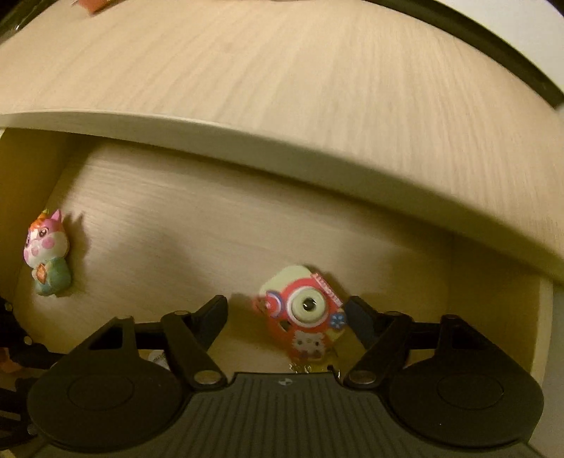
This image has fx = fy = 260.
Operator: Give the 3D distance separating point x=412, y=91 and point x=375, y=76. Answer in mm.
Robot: Close to 20 mm.
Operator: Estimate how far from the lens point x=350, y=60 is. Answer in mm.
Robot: It's 104 mm away.
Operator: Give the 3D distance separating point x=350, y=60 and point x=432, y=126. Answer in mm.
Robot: approx 51 mm
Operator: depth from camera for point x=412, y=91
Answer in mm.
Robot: The depth is 101 mm.
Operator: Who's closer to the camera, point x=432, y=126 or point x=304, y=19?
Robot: Should be point x=432, y=126.
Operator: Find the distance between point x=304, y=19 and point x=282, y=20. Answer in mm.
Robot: I'd say 14 mm.
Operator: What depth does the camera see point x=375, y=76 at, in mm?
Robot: Looks like 101 mm.
